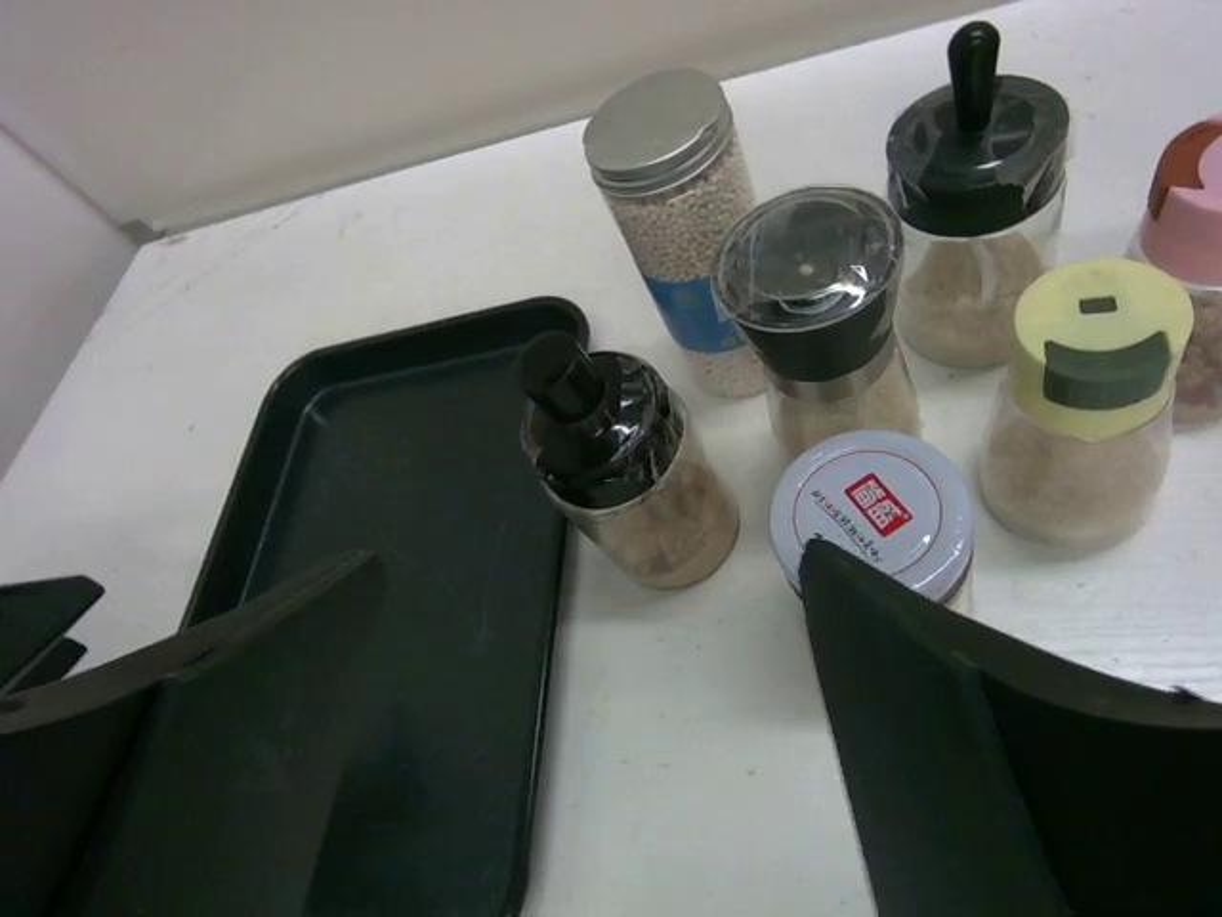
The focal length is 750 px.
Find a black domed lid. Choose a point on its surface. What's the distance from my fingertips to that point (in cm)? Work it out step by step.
Where the fingertips would meet: pixel (589, 563), depth ≈ 14.9 cm
Black domed lid: pixel (978, 144), depth ≈ 26.8 cm
Ahead = object depth − fingertip depth = 26.8 − 14.9 = 11.9 cm
Right of the fingertips ≈ 13.6 cm
Down from the fingertips ≈ -13.5 cm
Distance = √(ahead² + right² + down²) = √(11.9² + 13.6² + (-13.5)²) = 22.6 cm
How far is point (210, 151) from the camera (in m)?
0.698
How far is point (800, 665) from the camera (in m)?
0.311
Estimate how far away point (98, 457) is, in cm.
59.6
